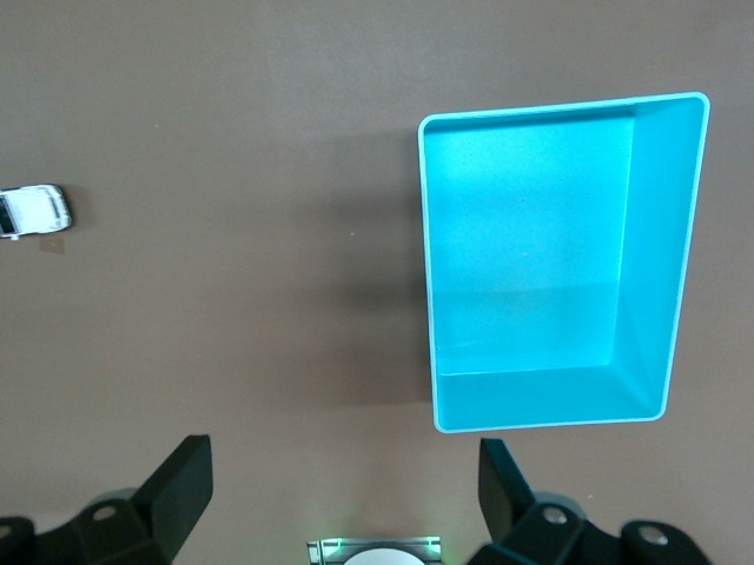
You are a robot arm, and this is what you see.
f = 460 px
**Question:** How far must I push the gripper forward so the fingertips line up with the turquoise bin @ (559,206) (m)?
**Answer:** 0.350 meters.

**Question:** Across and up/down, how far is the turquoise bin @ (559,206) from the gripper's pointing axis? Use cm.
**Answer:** 21.2 centimeters to the right, then 10.6 centimeters up.

